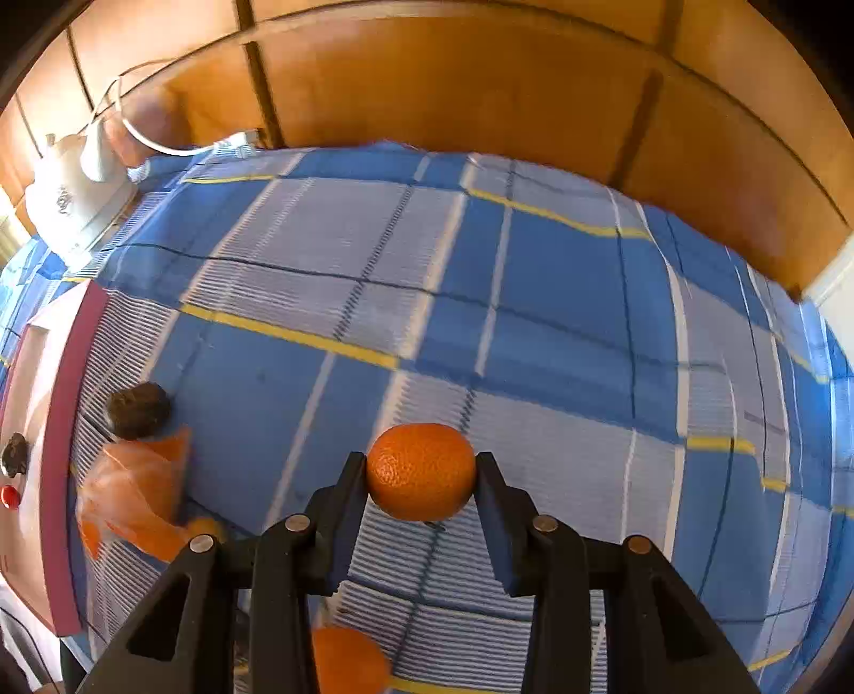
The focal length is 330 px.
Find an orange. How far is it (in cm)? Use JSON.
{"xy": [422, 473], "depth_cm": 10.2}
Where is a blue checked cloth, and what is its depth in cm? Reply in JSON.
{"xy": [309, 302], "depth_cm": 18.8}
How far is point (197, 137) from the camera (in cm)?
28.3
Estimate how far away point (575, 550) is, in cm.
6.6
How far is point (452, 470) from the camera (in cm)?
10.4
